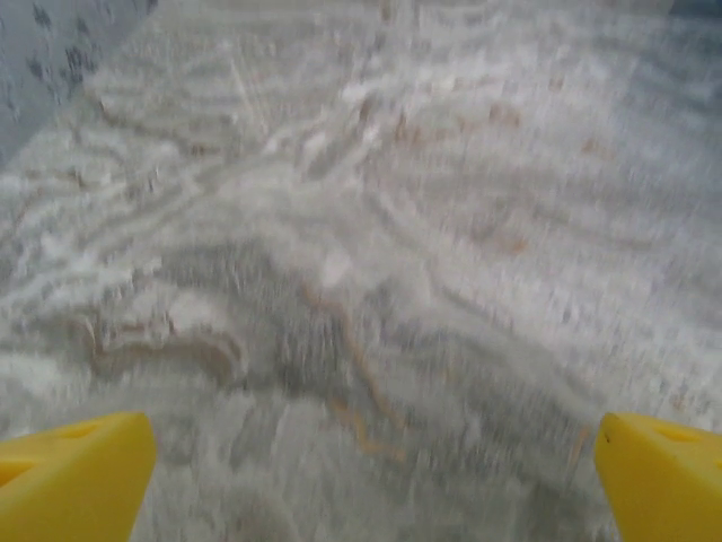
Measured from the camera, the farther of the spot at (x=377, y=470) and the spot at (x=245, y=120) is the spot at (x=245, y=120).
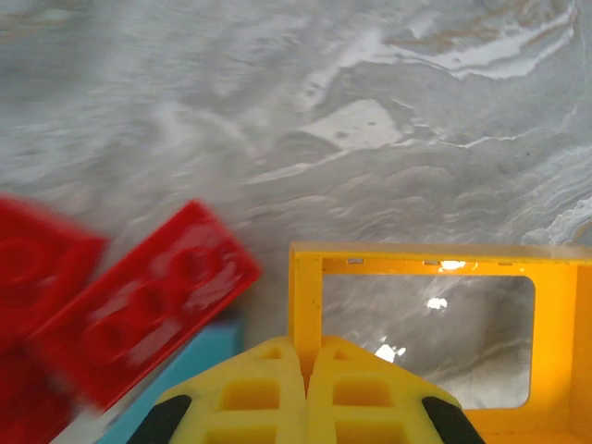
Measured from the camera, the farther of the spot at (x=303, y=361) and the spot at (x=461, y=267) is the spot at (x=461, y=267).
